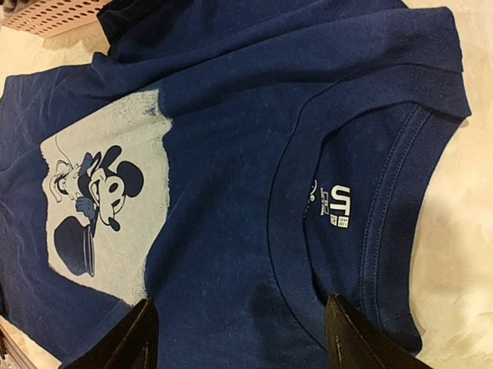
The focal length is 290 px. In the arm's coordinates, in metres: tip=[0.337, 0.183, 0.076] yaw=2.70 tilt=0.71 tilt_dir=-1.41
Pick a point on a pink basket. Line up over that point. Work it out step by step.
Pink basket: at (68, 8)
Spot straight below the gripper: (291, 274)
Offset right in the image ≈ -0.203 m
Offset up in the image ≈ 0.238 m
Image right, in the arm's axes = (cos(yaw), sin(yaw)) = (cos(2.70), sin(2.70)) = (-0.904, 0.427)
Image up, in the arm's axes = (-sin(yaw), cos(yaw)) = (-0.427, -0.904)
Move = offset right × image right + offset up × image up = -0.203 × (-0.904, 0.427) + 0.238 × (-0.427, -0.904) = (0.082, -0.302) m
Goal = tip + move = (0.337, 0.183) + (0.082, -0.302) = (0.419, -0.119) m
Length of the move = √(0.082² + (-0.302)²) = 0.313 m
Lined up before moving (within 0.02 m)? 0.313 ≥ 0.02, so no
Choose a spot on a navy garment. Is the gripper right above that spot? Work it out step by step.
Navy garment: at (306, 88)
Spot straight below the gripper: (291, 274)
Offset right in the image ≈ 0.014 m
Offset up in the image ≈ 0.104 m
Image right, in the arm's axes = (cos(yaw), sin(yaw)) = (cos(2.70), sin(2.70)) = (-0.904, 0.427)
Image up, in the arm's axes = (-sin(yaw), cos(yaw)) = (-0.427, -0.904)
Move = offset right × image right + offset up × image up = 0.014 × (-0.904, 0.427) + 0.104 × (-0.427, -0.904) = (-0.057, -0.088) m
Goal = tip + move = (0.337, 0.183) + (-0.057, -0.088) = (0.280, 0.095) m
Length of the move = √((-0.057)² + (-0.088)²) = 0.105 m
Lined up (within 0.02 m)? 0.105 ≥ 0.02, so no
